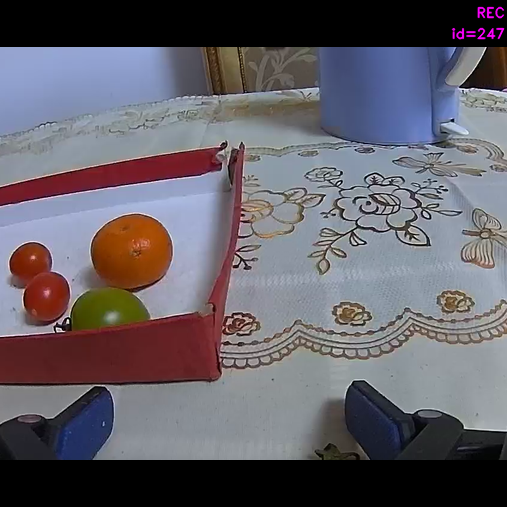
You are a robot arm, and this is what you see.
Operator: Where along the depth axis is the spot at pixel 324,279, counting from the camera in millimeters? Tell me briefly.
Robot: Its depth is about 235 millimeters.
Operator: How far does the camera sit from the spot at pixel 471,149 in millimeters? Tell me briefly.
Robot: Its depth is about 386 millimeters.
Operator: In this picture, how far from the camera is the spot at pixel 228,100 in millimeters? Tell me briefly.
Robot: Somewhere near 630 millimeters.
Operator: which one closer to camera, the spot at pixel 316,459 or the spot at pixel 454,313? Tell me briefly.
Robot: That would be the spot at pixel 316,459.
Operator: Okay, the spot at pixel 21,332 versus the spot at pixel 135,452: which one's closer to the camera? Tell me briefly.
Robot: It's the spot at pixel 135,452.
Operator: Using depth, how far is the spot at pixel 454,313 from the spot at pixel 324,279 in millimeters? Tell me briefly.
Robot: Looks like 71 millimeters.
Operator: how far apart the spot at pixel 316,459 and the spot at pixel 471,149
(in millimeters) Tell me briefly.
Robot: About 351 millimeters, straight-line.
